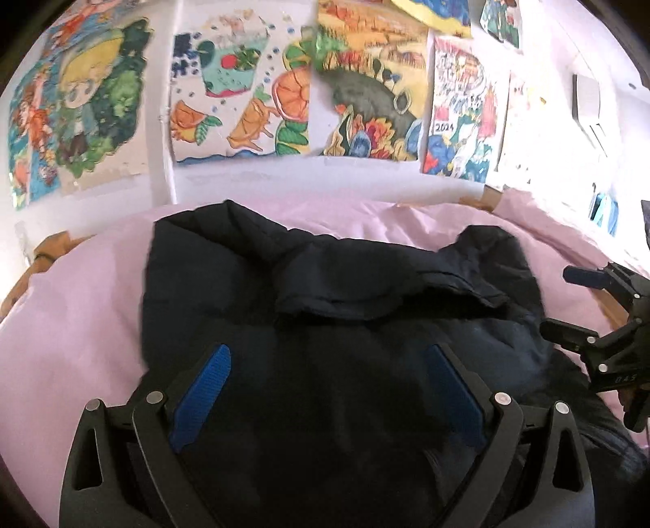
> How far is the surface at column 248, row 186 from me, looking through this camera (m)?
0.442
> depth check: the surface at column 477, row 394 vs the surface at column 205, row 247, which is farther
surface at column 205, row 247
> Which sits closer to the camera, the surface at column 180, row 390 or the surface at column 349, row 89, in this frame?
surface at column 180, row 390
